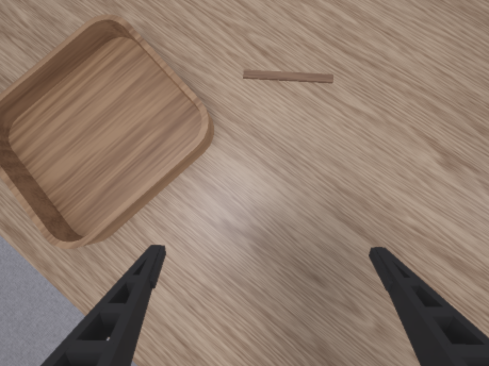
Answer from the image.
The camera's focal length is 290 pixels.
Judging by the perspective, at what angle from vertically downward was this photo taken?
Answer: ~5°
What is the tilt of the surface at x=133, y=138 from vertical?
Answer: ~90°
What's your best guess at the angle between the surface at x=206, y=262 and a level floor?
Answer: ~0°
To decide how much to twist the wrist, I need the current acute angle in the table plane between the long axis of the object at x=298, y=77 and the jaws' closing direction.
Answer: ~4°
